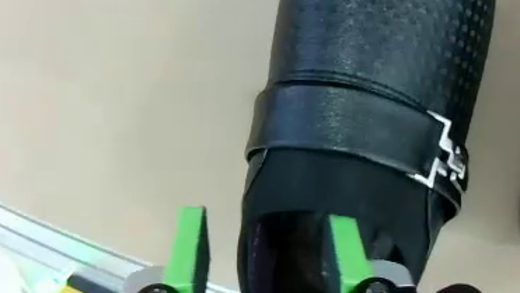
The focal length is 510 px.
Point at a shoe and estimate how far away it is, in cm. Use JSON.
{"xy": [386, 24], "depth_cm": 15.8}
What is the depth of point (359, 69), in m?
0.16
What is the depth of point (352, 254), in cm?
12.1
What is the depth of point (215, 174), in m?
0.27
